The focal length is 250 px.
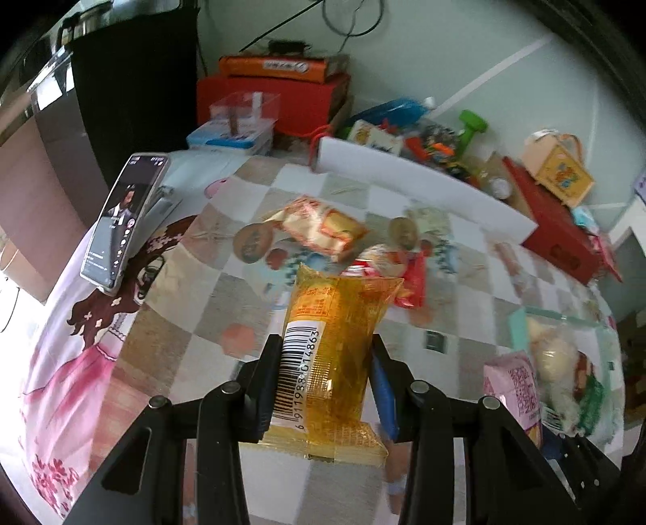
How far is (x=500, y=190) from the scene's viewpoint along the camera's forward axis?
370 millimetres

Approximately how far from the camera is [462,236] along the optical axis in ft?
0.993

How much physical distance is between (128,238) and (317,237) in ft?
0.647

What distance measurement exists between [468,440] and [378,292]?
0.079 m

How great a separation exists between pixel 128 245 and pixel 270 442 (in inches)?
9.07

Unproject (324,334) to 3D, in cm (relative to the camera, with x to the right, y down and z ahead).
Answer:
(0.1, 2.3, 10.2)

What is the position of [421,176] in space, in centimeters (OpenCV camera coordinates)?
(15.0, -15.3, 32.9)

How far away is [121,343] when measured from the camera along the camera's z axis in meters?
0.170

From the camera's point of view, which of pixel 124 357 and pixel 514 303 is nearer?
pixel 124 357

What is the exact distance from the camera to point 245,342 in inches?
7.67

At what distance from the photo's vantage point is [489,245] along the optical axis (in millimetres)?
305

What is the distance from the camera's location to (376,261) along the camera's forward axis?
195 mm

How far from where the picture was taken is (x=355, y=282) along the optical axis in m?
0.118

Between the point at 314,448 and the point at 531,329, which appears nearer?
the point at 314,448

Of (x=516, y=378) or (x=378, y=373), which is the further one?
(x=516, y=378)

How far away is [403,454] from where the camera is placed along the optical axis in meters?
0.159

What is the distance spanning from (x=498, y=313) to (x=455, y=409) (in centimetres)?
24.9

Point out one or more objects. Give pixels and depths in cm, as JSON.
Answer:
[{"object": "cream-and-orange packet", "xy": [323, 226], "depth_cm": 22.2}, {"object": "orange-yellow snack packet", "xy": [335, 343], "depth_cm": 10.0}, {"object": "stand", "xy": [157, 210], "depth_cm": 25.3}]
